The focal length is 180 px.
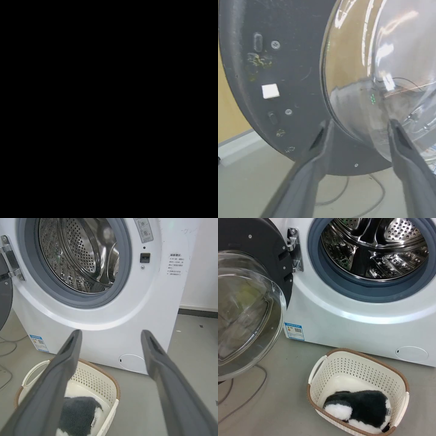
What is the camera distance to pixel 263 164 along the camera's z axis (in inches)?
32.06

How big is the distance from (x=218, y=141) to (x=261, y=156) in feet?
0.589

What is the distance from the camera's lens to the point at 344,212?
56.4 centimetres

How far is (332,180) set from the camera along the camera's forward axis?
67.5 centimetres

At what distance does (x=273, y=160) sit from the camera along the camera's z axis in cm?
83.4

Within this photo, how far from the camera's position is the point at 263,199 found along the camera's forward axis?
66.9 cm

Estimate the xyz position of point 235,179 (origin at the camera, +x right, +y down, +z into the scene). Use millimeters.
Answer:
(-352, 278, 764)

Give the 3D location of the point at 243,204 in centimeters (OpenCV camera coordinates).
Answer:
(-28.4, 32.9, 66.3)

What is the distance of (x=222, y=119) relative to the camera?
2.677 feet

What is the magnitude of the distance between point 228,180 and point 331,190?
0.414 meters

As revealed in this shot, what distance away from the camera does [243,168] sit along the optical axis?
81.5cm

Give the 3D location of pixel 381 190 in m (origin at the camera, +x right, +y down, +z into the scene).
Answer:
(0.191, 0.293, 0.606)

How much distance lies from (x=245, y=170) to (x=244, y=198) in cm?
14.0

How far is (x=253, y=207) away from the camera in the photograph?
25.38 inches

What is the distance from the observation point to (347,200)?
597 millimetres
